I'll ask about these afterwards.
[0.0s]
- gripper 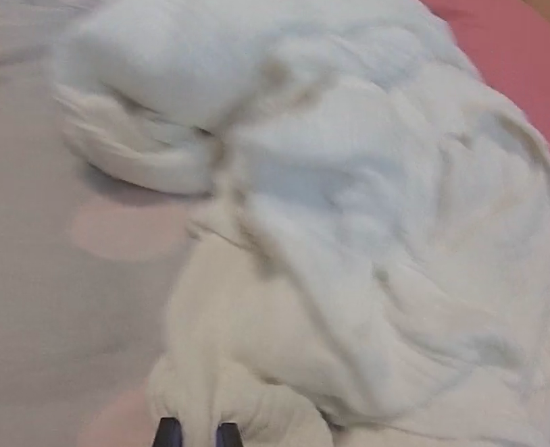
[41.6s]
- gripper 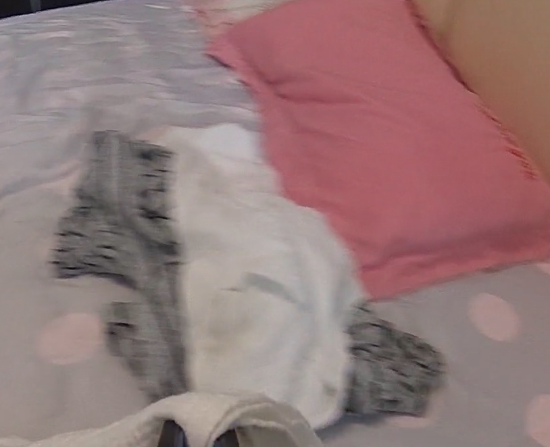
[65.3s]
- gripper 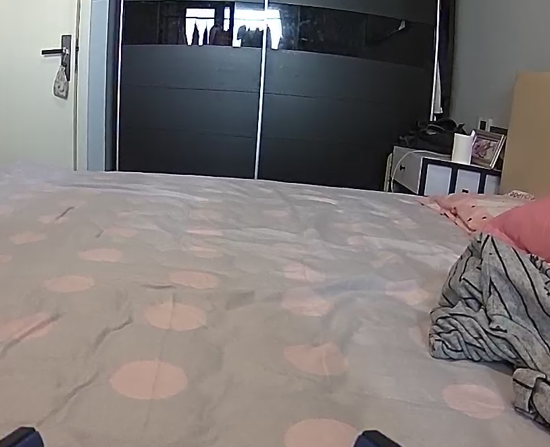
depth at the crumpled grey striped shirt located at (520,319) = 21.8 inches
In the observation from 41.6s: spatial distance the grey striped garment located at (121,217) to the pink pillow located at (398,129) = 15.8 inches
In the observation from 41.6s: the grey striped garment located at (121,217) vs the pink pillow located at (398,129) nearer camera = the grey striped garment
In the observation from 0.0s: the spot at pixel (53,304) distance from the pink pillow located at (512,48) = 22.8 inches
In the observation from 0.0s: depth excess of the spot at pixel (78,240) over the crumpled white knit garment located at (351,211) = 1.6 inches
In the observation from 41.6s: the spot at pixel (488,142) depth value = 27.2 inches
